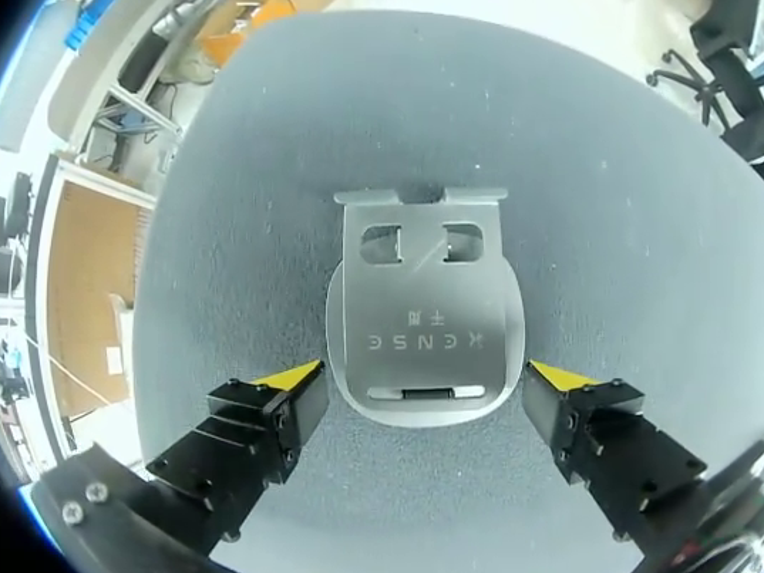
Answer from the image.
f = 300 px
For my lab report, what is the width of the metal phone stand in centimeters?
about 8.5 centimetres
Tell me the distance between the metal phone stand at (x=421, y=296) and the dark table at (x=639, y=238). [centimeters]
about 12.0 centimetres
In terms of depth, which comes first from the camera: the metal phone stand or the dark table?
the metal phone stand
